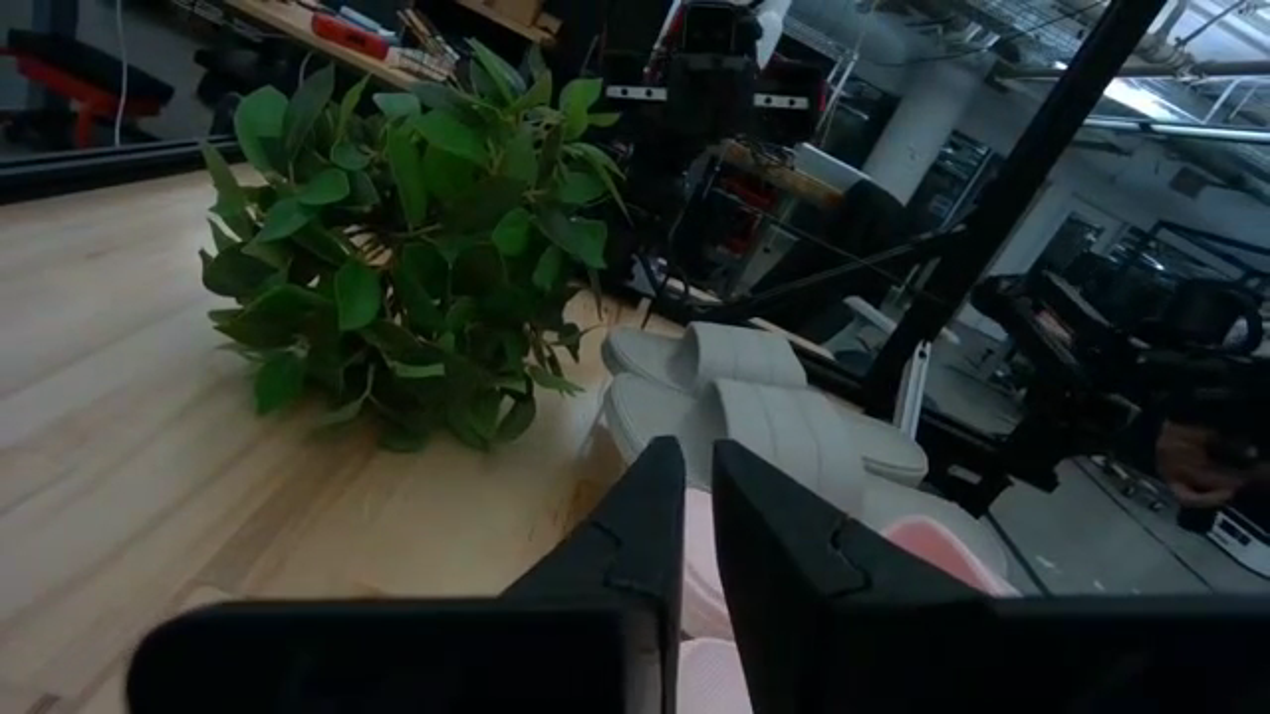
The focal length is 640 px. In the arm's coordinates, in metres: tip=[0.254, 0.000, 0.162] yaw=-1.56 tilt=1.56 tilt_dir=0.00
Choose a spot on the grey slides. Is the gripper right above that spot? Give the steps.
Grey slides: pixel (764, 405)
Where the gripper would land: below the picture
Error right in the picture ≈ 0.096 m
Error up in the picture ≈ 0.236 m
Picture right, in the arm's axes = (cos(yaw), sin(yaw)) = (cos(-1.56), sin(-1.56)) = (0.011, -1.000)
Picture up, in the arm's axes = (-sin(yaw), cos(yaw)) = (1.000, 0.011)
Move = error right · picture right + error up · picture up = 0.096 · (0.011, -1.000) + 0.236 · (1.000, 0.011) = (0.237, -0.093) m
New position = tip + move = (0.254, 0.000) + (0.237, -0.093) = (0.491, -0.093) m
Length of the move = √(0.237² + (-0.093)²) = 0.255 m
Lined up (within 0.02 m)? 0.255 ≥ 0.02, so no
